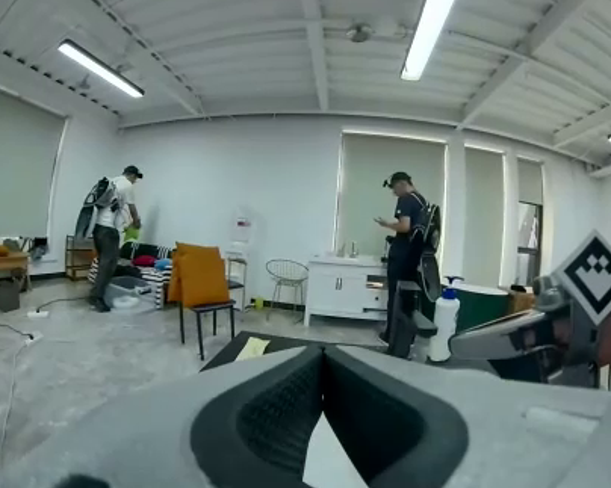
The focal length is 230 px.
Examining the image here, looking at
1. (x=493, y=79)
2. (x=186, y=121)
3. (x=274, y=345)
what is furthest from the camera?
(x=186, y=121)

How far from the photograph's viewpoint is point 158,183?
3.275m

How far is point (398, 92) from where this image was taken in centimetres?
245.7

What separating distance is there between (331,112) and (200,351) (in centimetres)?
310.4

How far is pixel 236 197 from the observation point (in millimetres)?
3112

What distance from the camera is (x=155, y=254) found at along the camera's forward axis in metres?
3.226

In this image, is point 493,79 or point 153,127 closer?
point 493,79

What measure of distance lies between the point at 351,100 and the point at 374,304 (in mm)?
2647

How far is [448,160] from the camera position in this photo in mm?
2823

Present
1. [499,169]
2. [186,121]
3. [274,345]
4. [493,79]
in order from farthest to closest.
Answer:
[186,121] → [499,169] → [493,79] → [274,345]

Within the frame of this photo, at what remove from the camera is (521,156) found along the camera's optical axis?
2646mm

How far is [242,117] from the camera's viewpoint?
3.150m

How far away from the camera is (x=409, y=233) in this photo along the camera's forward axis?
77.01 inches

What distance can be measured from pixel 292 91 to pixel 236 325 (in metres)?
2.997

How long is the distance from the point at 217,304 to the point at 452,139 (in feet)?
12.072

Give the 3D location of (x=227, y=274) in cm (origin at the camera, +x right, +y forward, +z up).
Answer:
(-96.2, 275.2, -37.5)

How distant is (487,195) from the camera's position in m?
2.756

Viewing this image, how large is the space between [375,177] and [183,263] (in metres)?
2.553

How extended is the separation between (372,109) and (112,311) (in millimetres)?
4062

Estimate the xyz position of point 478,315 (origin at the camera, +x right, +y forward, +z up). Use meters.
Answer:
(1.928, 2.117, -0.819)

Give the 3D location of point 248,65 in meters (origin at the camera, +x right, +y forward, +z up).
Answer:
(-0.687, 2.213, 2.070)

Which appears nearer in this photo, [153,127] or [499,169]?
[499,169]

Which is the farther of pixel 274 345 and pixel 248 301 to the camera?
pixel 248 301
